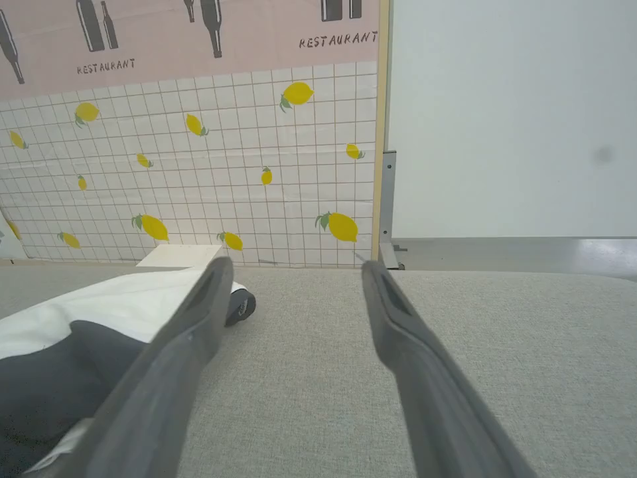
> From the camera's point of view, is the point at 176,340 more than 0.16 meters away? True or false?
False
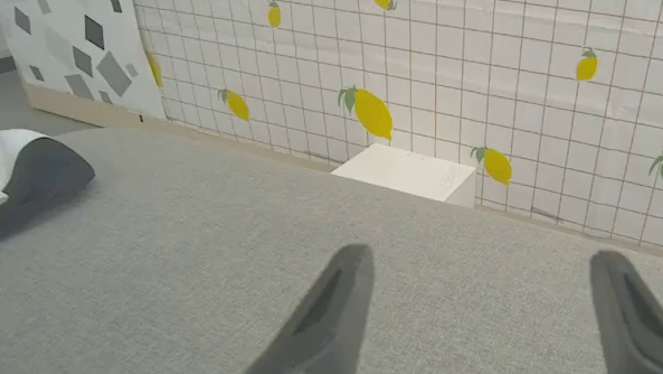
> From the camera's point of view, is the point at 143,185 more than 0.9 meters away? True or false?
False
